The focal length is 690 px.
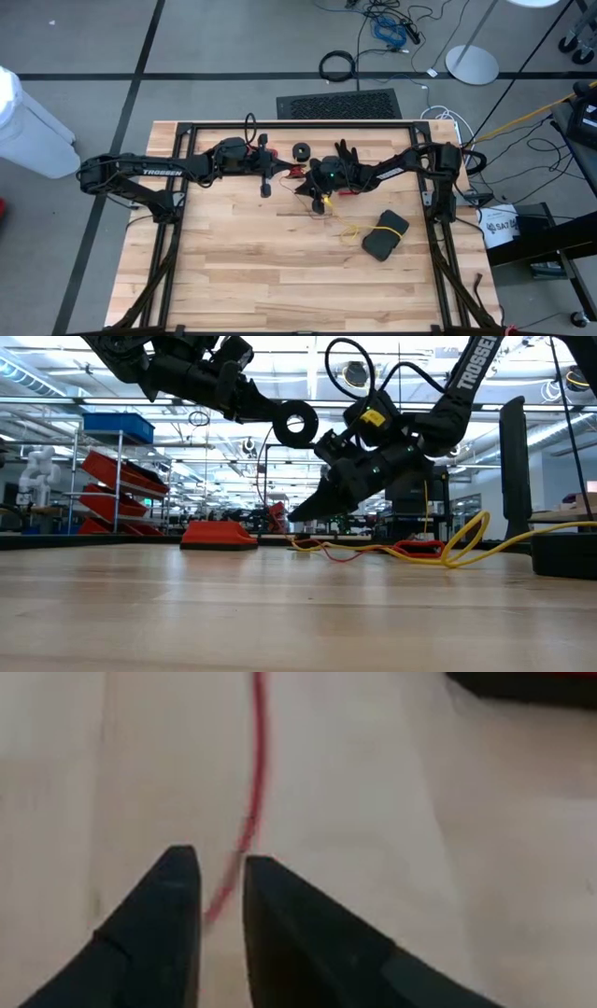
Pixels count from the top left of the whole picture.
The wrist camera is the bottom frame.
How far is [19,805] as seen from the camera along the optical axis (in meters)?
0.171

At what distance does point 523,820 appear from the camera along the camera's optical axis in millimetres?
189

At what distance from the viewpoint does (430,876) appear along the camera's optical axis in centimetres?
17.6

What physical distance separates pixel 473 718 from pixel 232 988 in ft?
0.351

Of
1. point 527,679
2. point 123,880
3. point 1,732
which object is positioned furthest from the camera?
point 527,679

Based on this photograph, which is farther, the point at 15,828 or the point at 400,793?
the point at 400,793

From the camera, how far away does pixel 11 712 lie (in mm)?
188

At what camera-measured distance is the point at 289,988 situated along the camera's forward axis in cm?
8.3

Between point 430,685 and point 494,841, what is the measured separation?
0.055 m

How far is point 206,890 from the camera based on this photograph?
0.543 ft

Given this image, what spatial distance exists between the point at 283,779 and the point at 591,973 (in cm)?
8.2

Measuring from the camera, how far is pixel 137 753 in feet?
0.608

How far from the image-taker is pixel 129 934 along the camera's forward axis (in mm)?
75

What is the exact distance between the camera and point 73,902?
0.520 feet

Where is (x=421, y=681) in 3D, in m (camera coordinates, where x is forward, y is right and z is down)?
(0.214, 0.036, -0.048)

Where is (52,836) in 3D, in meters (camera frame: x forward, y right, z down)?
(0.167, -0.062, 0.000)

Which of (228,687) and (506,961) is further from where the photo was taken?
(228,687)

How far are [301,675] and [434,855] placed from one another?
0.227ft

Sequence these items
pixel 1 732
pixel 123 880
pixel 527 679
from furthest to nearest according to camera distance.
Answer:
pixel 527 679 > pixel 1 732 > pixel 123 880

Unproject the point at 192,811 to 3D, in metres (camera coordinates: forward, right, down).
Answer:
(0.177, -0.028, -0.007)

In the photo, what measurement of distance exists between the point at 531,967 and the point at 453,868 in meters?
0.027

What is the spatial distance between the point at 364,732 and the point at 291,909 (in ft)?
0.397

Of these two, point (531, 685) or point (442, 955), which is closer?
point (442, 955)
